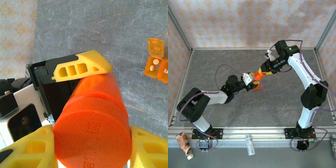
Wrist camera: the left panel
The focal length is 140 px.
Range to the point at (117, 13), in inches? ~12.3 inches
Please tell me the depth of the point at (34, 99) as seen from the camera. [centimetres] ~18.1 centimetres
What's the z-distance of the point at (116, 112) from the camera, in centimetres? ~7.8 centimetres
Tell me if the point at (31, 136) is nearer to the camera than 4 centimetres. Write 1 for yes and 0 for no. 0
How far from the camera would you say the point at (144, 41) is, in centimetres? ~27.4 centimetres
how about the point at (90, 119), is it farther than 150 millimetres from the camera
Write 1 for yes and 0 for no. 0
